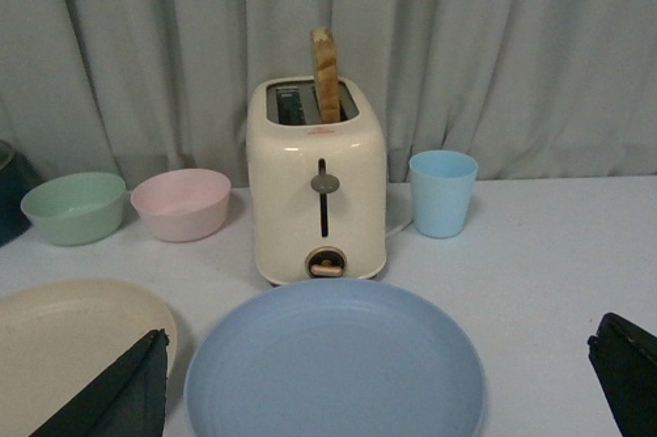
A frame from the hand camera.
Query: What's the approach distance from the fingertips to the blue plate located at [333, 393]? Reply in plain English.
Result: Still 20.7 centimeters.
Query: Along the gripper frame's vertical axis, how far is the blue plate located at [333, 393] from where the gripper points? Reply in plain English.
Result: It's 25.4 centimeters down in the gripper's frame.
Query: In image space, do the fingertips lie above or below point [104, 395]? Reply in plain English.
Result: In the image, the fingertips are above point [104, 395].
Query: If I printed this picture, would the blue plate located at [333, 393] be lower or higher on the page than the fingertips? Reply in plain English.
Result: The blue plate located at [333, 393] is lower in the picture.
